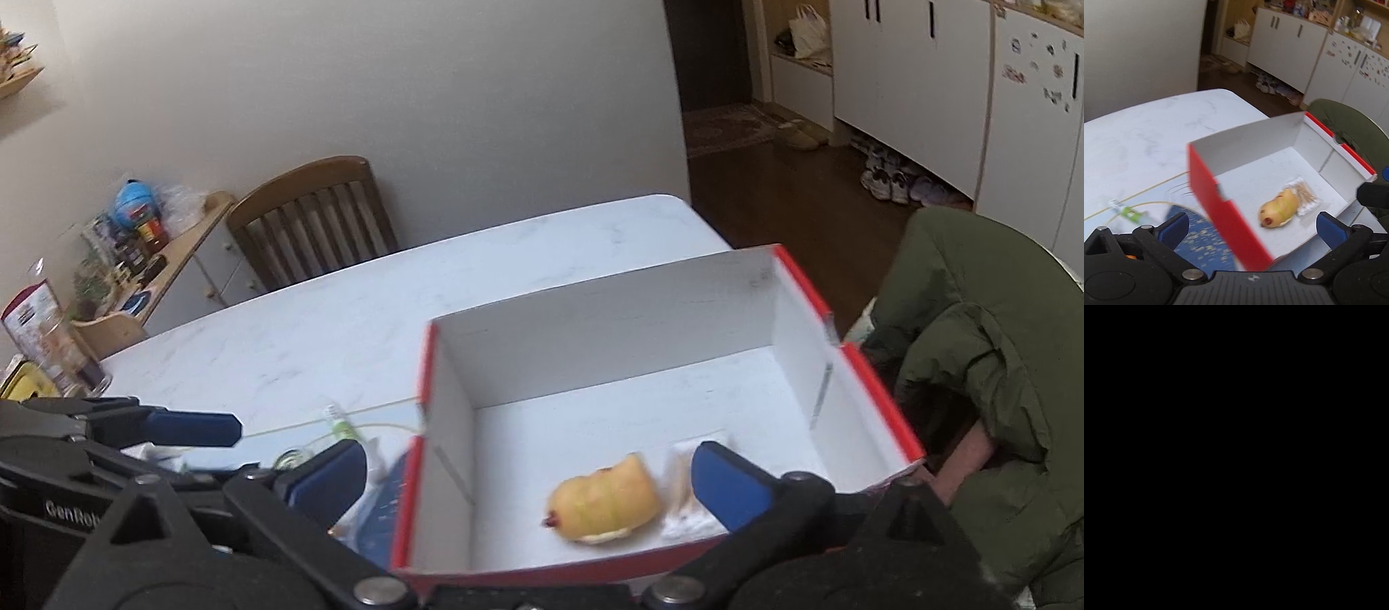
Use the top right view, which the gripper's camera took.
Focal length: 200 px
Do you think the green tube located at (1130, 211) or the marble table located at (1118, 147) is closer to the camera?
green tube
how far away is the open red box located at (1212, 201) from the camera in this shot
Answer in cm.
28.8
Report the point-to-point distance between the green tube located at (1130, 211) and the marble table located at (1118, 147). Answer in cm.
18.6
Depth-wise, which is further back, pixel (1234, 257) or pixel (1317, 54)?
pixel (1317, 54)
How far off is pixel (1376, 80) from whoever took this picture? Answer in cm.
139.5
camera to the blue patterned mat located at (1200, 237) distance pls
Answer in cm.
30.5
